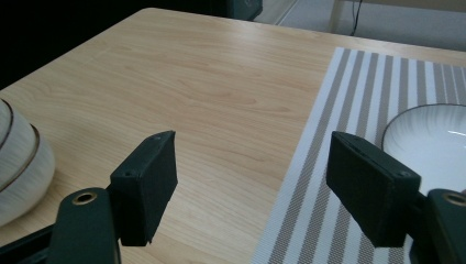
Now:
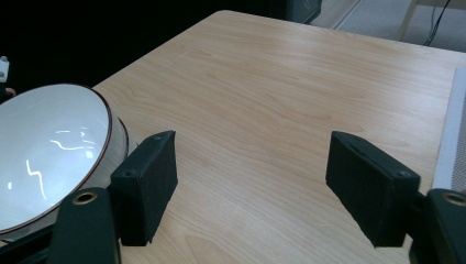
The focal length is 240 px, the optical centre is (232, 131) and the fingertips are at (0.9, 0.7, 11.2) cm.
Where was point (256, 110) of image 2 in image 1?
[167, 94]
